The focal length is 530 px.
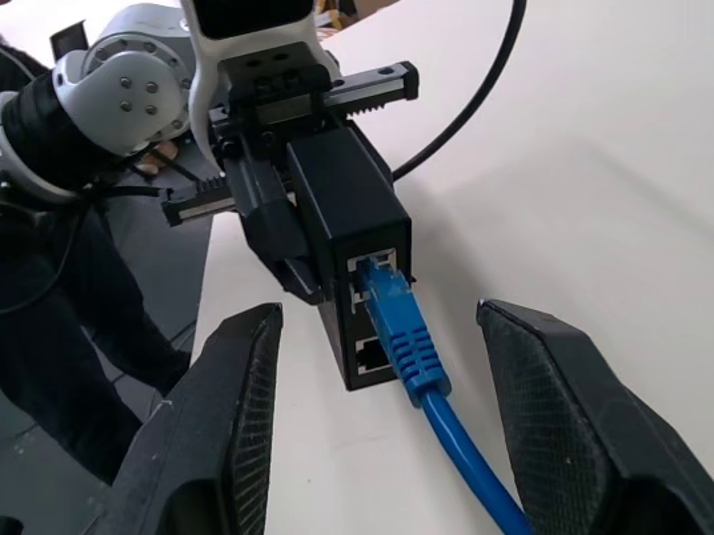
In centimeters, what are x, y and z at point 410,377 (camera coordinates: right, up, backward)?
(1.0, -2.1, -10.0)

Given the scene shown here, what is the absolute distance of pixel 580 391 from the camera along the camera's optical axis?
6.9 centimetres

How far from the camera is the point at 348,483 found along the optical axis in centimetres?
20.1

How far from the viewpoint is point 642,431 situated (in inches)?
2.50

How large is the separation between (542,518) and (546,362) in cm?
2.2

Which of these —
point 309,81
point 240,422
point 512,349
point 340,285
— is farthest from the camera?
point 309,81

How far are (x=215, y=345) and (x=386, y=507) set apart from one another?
0.136 m

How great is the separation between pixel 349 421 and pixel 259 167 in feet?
0.384

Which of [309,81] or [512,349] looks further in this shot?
[309,81]

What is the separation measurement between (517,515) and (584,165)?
236mm

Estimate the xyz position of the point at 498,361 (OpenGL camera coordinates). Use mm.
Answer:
(26, -17, -98)

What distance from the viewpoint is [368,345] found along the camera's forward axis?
0.443 ft

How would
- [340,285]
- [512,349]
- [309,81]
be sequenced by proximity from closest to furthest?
[512,349], [340,285], [309,81]

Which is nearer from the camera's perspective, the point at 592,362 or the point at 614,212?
the point at 592,362

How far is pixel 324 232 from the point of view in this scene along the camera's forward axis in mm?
120

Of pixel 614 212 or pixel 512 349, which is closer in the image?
pixel 512 349

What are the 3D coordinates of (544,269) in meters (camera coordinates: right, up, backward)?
(0.083, -0.001, -0.240)

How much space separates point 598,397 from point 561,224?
0.201m

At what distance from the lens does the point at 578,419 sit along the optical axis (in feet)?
0.213

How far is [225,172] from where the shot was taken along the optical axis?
165 millimetres

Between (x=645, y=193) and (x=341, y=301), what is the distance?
0.622ft

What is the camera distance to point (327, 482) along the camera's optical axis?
0.205 metres

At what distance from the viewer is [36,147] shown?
0.244m
